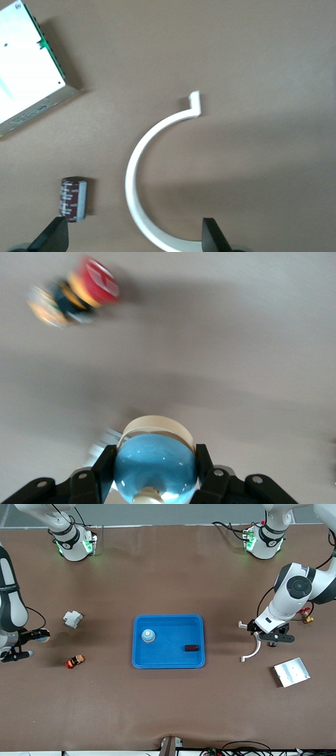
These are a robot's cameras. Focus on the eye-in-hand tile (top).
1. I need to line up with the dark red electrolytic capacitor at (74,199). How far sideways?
0.072 meters to the left
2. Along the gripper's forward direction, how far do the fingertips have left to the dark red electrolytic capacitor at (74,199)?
0.087 meters
